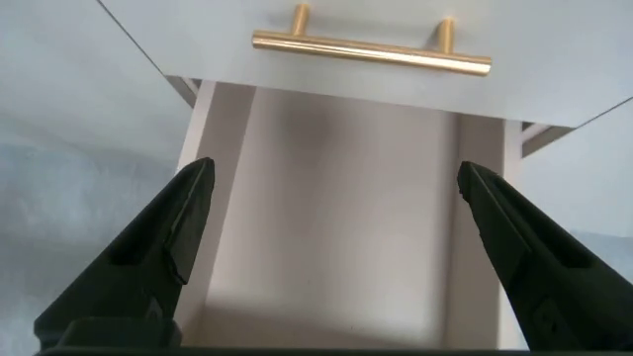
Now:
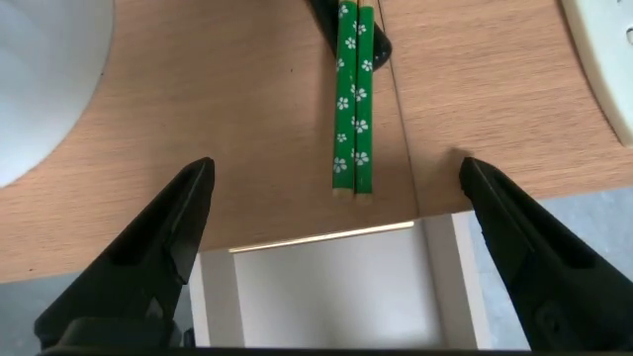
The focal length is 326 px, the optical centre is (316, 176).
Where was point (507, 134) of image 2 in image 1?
out of view
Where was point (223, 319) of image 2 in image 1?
hidden
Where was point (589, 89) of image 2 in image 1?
out of view
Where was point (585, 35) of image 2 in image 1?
out of view
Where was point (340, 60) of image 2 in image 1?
out of view
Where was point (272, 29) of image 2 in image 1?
out of view
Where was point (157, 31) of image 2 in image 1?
out of view
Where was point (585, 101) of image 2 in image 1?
out of view
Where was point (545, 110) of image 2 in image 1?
out of view
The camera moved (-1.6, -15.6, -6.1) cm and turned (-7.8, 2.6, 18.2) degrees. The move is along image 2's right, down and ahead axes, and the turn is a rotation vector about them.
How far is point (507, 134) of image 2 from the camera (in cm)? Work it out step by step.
Same point in image 1: out of view, so can't triangulate
Depth ≈ 12.0 cm
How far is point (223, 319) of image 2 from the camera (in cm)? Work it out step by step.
Same point in image 1: hidden, so can't triangulate
Depth ≈ 42.5 cm
